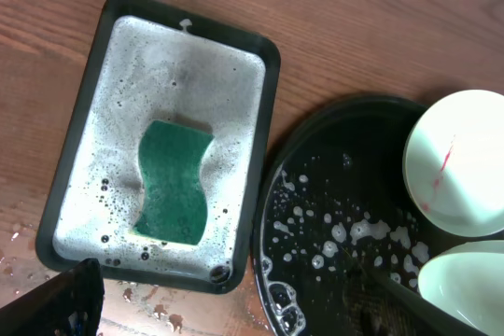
- If a printed copy of the photo were rotated by 180 degrees once, where would the green sponge be, left or right?
- Right
- If this picture were projected onto a screen, which side would the green sponge be on for the audience in front: left or right?
- Left
